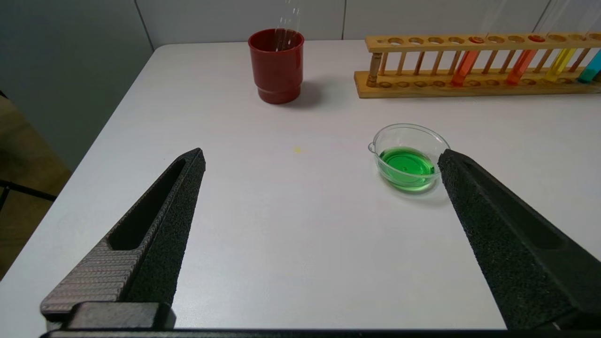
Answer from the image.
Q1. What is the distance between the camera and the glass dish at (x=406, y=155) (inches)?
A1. 15.5

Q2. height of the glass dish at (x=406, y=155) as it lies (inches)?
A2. 1.4

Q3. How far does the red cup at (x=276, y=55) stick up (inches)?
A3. 3.5

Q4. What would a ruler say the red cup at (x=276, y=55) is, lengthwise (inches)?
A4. 4.5

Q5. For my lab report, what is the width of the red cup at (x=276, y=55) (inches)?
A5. 2.9

